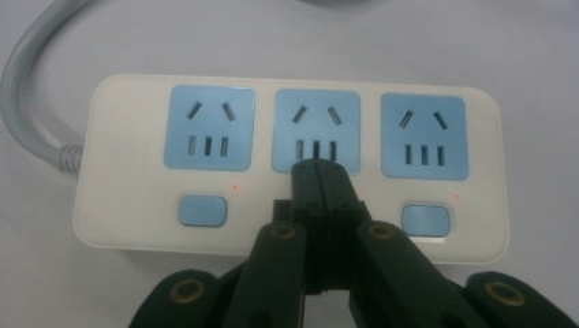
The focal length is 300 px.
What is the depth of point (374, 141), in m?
0.116
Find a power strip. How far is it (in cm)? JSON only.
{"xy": [198, 140], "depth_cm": 11.6}
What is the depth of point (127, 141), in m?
0.117
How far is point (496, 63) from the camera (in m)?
0.155
